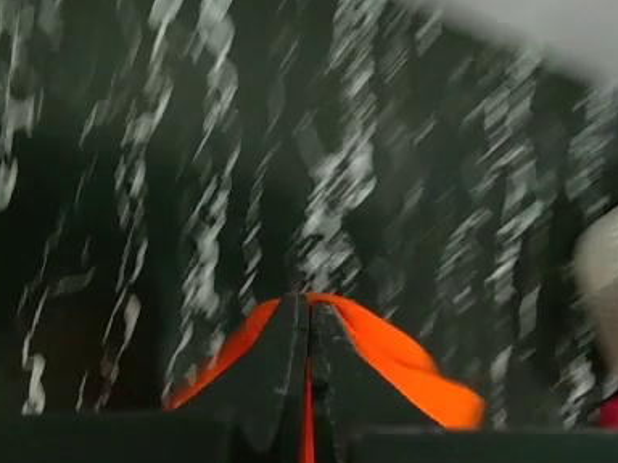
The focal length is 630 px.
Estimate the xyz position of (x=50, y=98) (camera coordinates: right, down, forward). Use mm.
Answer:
(-195, -100, 475)

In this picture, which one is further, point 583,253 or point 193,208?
point 583,253

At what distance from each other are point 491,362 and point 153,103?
1.382 feet

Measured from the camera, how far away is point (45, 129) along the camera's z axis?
47.0cm

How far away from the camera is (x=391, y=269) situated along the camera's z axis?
60.5 centimetres

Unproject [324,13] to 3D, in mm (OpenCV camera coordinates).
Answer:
(15, -212, 611)

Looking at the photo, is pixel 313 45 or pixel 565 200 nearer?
pixel 313 45

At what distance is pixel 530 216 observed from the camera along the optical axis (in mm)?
712

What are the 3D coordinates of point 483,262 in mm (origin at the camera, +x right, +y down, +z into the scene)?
(186, 33, 665)

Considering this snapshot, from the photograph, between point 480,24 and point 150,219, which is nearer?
point 150,219

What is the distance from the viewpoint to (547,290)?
2.320 feet

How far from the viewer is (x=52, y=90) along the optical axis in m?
0.48

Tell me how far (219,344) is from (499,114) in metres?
0.42

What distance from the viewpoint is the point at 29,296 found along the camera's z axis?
0.45m

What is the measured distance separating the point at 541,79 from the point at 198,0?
41.4 cm

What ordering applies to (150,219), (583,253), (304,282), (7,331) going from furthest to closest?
1. (583,253)
2. (304,282)
3. (150,219)
4. (7,331)

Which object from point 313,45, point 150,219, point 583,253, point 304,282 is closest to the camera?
point 150,219

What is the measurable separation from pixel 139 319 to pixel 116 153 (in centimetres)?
13.0

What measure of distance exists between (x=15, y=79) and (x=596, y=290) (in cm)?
61.3

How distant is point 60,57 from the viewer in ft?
1.58

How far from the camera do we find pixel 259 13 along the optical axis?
1.892ft

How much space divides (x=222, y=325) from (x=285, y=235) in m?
0.10

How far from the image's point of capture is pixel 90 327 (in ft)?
1.52
